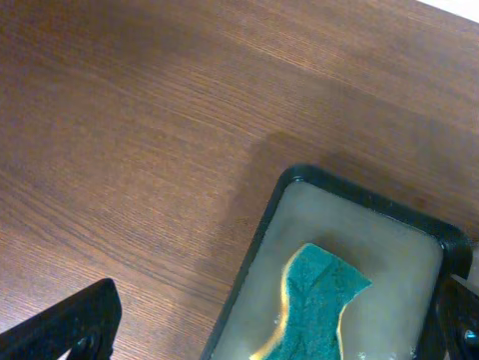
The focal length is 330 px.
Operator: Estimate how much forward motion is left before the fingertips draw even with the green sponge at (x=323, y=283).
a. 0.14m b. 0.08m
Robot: a. 0.14m
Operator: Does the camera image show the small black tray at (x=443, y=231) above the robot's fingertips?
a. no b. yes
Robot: b. yes
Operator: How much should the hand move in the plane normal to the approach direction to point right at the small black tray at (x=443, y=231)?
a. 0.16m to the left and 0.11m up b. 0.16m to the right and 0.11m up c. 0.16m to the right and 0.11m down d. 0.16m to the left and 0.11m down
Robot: c. 0.16m to the right and 0.11m down
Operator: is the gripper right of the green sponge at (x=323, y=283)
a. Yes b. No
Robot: b. No
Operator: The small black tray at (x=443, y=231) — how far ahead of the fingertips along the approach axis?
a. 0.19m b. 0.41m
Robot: a. 0.19m
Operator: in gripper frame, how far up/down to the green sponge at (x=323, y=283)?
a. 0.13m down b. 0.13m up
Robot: a. 0.13m down
